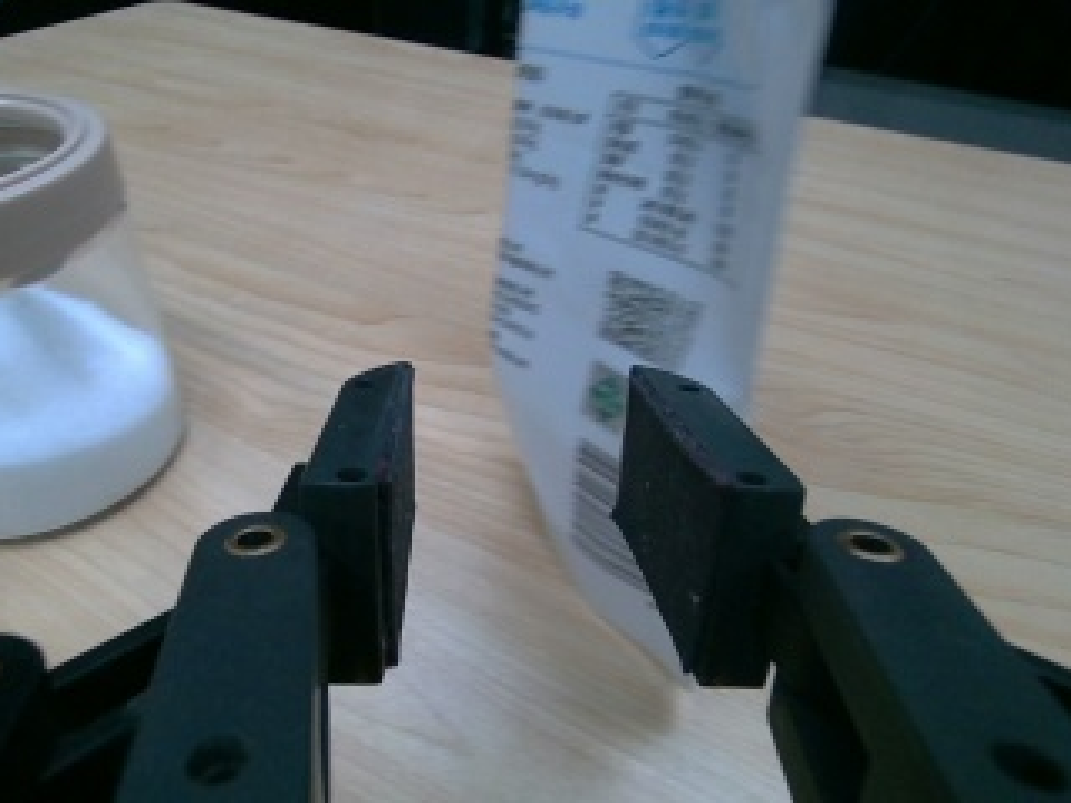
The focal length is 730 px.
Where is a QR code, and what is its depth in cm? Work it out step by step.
Location: (650, 319)
Endpoints: (633, 352), (658, 290)
Apparent size = sqrt((658 - 633)^2 + (352 - 290)^2) = 67 px
Real size: about 1.3 cm
Distance = focal length * real size / apparent size = 730 * 1.3 / 67 = 14.2 cm
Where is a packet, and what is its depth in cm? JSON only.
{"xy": [661, 81], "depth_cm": 13.1}
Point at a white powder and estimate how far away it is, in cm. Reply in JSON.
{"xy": [11, 406], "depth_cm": 16.8}
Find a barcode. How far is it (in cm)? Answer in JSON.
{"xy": [597, 537], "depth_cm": 16.8}
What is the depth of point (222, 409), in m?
0.235
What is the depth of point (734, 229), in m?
0.125
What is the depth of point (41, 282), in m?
0.157
